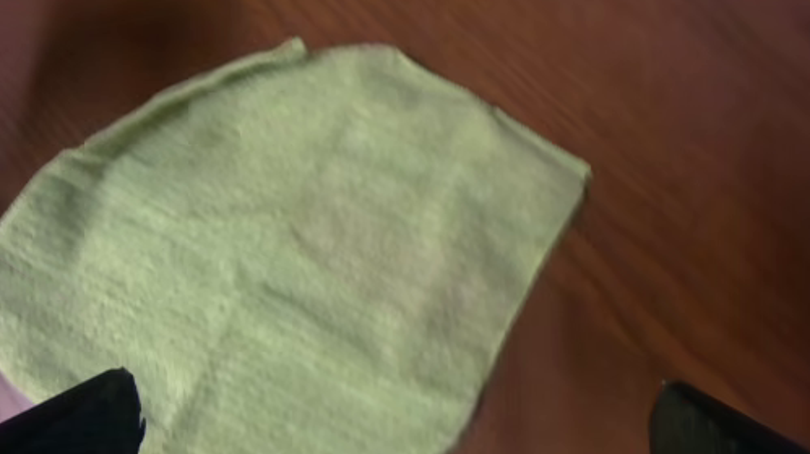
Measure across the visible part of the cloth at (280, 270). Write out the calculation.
Real size ≈ 28.3 cm
Edge pixels: (80, 146), (477, 392)
Size in pixels = √((477 − 80)² + (392 − 146)²) = 467 px
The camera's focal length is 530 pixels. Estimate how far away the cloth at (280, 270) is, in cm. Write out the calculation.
Distance from the camera = focal length × real size / size in pixels = 530 × 28.3 / 467 = 32.1 cm
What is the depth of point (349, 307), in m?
0.315
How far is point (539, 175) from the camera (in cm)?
32.5
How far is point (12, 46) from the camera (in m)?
0.356
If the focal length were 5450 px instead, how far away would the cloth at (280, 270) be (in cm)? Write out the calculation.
Distance from the camera = focal length × real size / size in pixels = 5450 × 28.3 / 467 = 330.3 cm
